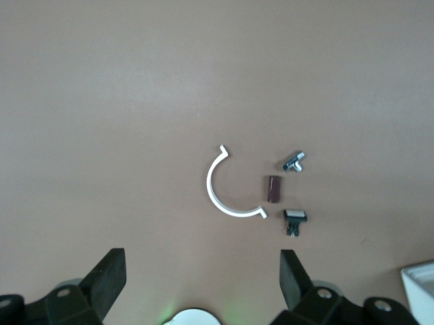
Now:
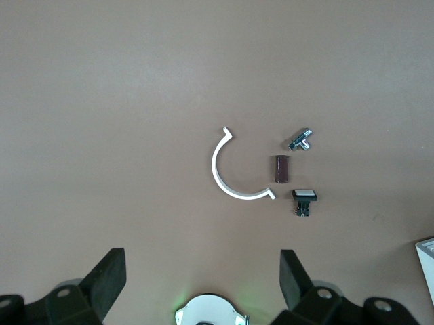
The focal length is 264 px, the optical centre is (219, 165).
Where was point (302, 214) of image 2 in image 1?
[292, 233]
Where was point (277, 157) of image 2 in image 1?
[270, 177]
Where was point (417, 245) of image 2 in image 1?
[402, 271]
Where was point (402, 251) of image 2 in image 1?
[387, 277]
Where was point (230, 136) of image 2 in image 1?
[227, 154]
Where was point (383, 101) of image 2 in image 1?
[374, 130]
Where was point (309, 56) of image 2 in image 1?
[305, 83]
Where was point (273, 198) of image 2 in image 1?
[264, 217]
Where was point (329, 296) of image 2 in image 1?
on the gripper
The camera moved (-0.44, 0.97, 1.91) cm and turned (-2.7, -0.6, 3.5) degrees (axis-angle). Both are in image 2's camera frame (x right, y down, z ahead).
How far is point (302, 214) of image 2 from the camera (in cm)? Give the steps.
Match in image 1: (292, 233)
Lens distortion: small
With the camera's turn undone = (292, 233) rotated by (2.7, 0.6, -3.5) degrees = (298, 215)
Disparity in x = 298 - 302 = -4 px, too small to triangulate
Depth ≈ 61.1 cm
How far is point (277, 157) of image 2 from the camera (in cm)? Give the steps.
Match in image 1: (270, 177)
Lens distortion: small
With the camera's turn undone = (270, 177) rotated by (2.7, 0.6, -3.5) degrees = (273, 161)
Disparity in x = 273 - 277 = -4 px, too small to triangulate
Depth ≈ 58.7 cm
